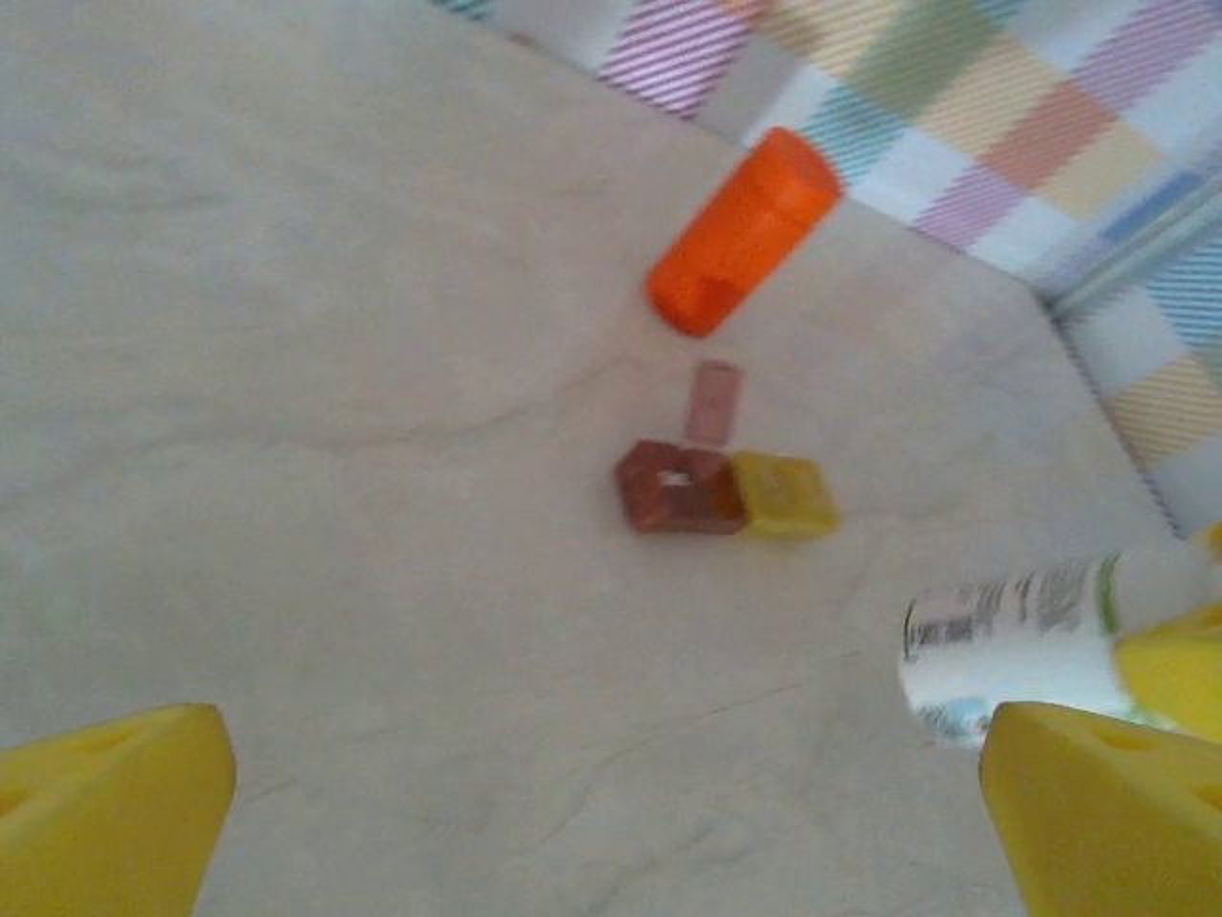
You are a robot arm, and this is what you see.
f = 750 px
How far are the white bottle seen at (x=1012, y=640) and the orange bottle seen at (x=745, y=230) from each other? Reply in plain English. A string stretched from the white bottle seen at (x=1012, y=640) to the orange bottle seen at (x=745, y=230) would measure 23.7 cm.
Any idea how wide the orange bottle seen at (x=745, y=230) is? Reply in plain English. In reality, the orange bottle seen at (x=745, y=230) is 4.8 cm wide.
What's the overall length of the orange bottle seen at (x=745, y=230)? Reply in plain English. At full length, the orange bottle seen at (x=745, y=230) measures close to 11.4 cm.
